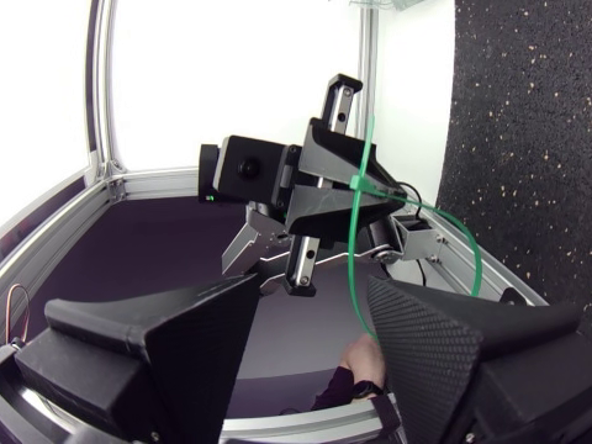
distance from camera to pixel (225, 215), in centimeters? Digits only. 269.8
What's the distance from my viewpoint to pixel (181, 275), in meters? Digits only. 1.899
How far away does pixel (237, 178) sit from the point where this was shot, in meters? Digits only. 0.198
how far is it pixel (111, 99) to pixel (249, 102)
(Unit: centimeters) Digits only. 41.9
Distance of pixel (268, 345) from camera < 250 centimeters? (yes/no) Yes.
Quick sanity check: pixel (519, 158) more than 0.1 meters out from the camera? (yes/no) Yes.
